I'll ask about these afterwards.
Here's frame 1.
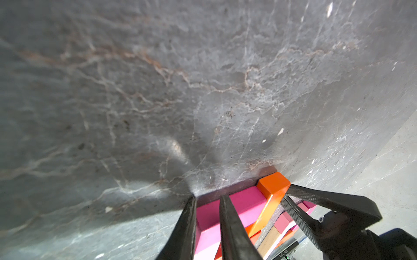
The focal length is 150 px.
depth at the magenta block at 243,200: 11.2 centimetres
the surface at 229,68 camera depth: 6.1 centimetres
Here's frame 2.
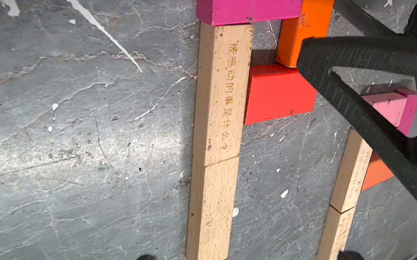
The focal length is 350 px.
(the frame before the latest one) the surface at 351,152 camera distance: 25.9 centimetres
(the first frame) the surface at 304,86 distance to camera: 9.4 centimetres
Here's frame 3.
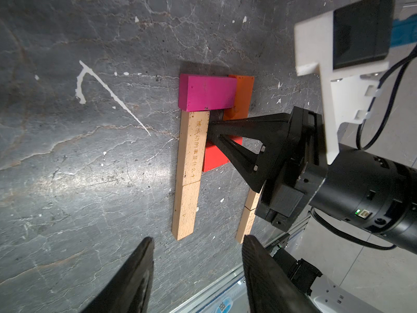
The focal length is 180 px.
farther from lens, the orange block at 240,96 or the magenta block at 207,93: the orange block
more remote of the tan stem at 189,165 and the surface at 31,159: the tan stem at 189,165
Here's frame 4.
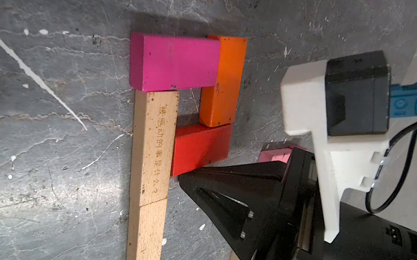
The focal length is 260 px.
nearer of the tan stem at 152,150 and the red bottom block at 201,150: the tan stem
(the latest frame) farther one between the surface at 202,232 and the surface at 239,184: the surface at 202,232
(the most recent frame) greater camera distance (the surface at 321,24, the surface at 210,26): the surface at 321,24
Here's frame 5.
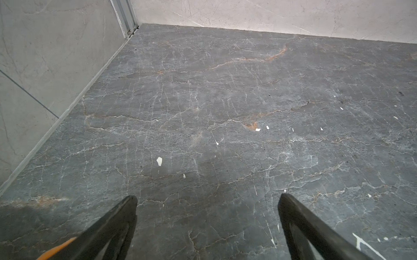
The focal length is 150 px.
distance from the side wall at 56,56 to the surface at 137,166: 24.2 centimetres
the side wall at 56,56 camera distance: 24.3 centimetres
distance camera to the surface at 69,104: 27.0 centimetres
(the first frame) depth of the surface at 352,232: 13.6 centimetres
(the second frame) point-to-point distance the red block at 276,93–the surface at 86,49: 10.8 centimetres
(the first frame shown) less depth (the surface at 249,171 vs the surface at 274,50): the surface at 274,50
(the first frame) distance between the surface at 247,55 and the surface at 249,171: 8.0 centimetres
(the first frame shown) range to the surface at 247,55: 6.2 centimetres
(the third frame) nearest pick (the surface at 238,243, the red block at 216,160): the red block at 216,160
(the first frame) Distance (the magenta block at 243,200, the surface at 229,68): 9.4 centimetres
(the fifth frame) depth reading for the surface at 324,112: 21.1 centimetres
